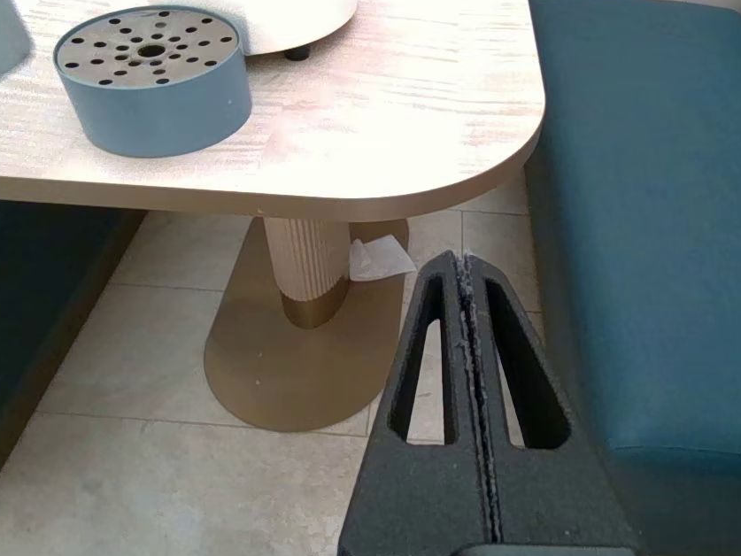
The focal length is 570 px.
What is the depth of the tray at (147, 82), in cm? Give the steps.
True size ≈ 11.1 cm
Endpoints: (68, 95), (245, 67)
Size in pixels = √((245 − 68)² + (95 − 67)²) = 179 px
Depth = focal length × true size ÷ size in pixels = 570 × 11.1 ÷ 179 = 35.3 cm
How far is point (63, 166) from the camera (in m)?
0.360
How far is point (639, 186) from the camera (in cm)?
82.7
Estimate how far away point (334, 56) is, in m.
0.462
